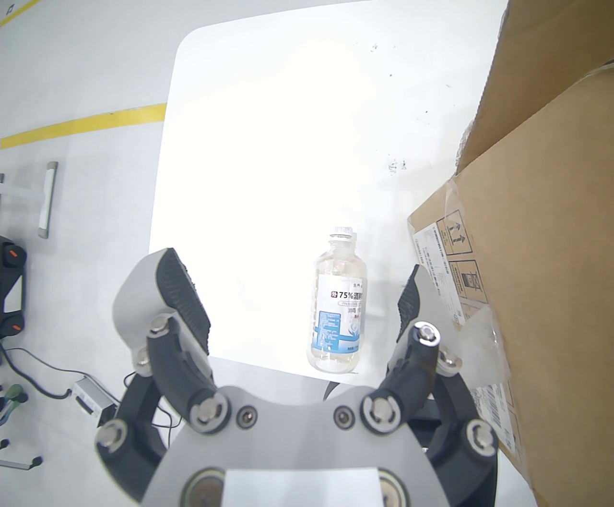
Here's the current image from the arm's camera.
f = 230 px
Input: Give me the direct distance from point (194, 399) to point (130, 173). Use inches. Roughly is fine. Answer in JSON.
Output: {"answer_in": 58}
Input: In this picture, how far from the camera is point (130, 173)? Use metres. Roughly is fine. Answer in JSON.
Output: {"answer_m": 1.17}
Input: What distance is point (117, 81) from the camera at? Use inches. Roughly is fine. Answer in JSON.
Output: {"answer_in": 48}
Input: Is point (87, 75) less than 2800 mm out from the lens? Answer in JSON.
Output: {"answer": true}
